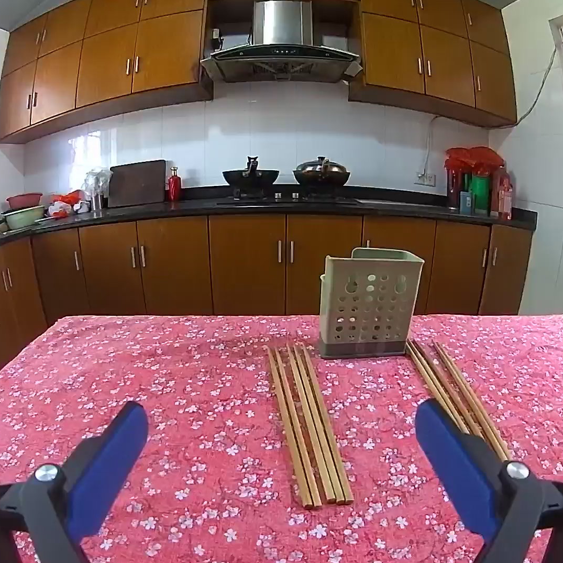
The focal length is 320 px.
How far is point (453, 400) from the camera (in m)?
0.332
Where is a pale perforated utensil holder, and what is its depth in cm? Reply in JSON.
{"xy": [368, 291], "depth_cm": 39.8}
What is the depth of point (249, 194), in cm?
165.3
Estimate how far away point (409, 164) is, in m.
1.879
